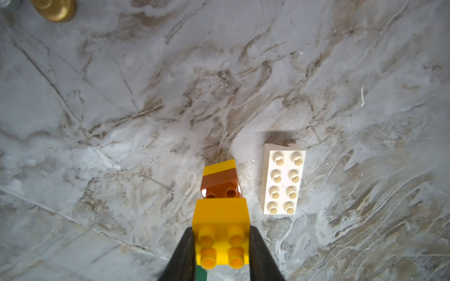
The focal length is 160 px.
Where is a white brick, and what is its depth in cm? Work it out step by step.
Position in the image: (283, 181)
Endpoints: (280, 214), (285, 146)
Apparent span = sqrt((285 - 280)^2 + (214 - 146)^2) = 68 px
Physical span ≈ 6.6 cm
Depth = focal length * physical span / apparent span = 160 * 6.6 / 68 = 15.5 cm
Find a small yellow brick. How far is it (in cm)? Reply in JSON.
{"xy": [220, 214], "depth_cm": 9.0}
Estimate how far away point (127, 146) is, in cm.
15.6
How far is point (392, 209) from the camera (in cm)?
17.8
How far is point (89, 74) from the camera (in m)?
0.136
